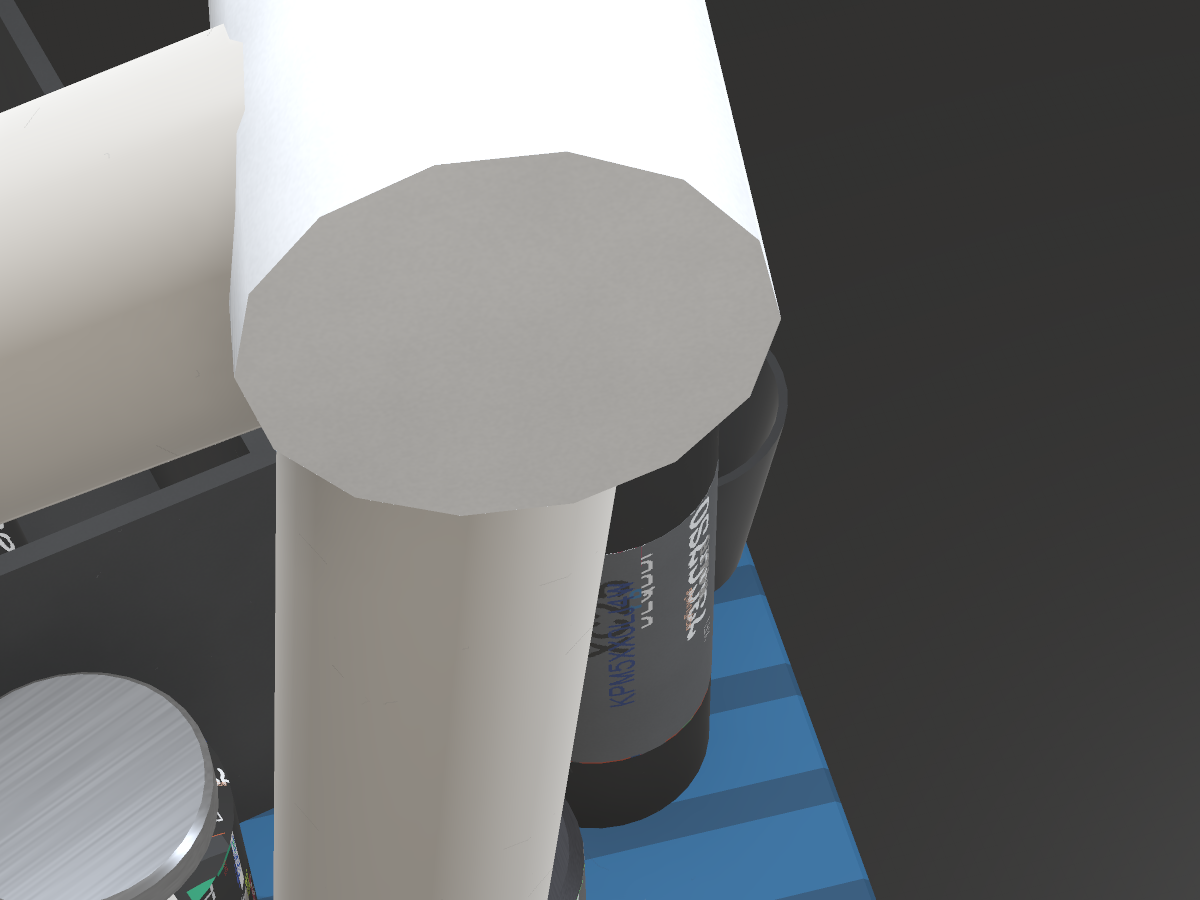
What is the depth value of point [663, 243]?
about 32.0 cm
Point [629, 574] is less than 40 cm from camera, true?
no
Note to self: check how much farther point [280, 778] is from the camera than point [152, 254].
about 13.0 cm
Please verify whether the lens is less than 600 cm from point [760, 182].
yes
What distance is there between point [760, 182] and point [822, 309]?
about 15.7 cm
point [369, 117] or point [822, 309] nearer to camera
point [369, 117]
How long would a straight line from point [663, 243] to point [152, 254] be?
about 6.6 cm
